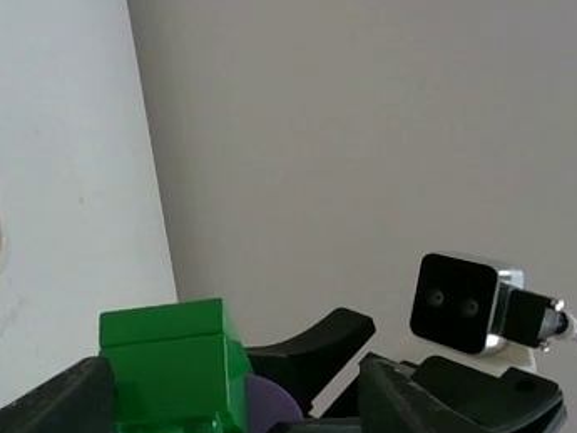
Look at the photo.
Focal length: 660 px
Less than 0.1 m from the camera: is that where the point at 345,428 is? Nope.
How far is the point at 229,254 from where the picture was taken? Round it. 0.73 m.
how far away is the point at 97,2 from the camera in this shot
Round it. 0.63 m.
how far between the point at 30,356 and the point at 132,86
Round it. 0.35 m.
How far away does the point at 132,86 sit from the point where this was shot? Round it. 0.68 m.
